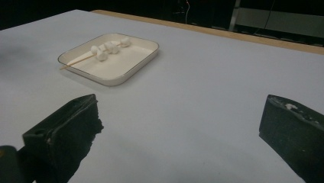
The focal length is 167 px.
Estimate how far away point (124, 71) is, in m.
0.292
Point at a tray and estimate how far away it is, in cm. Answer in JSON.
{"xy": [114, 81], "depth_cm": 25.1}
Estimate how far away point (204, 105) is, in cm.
22.7
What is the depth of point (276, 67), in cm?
29.4
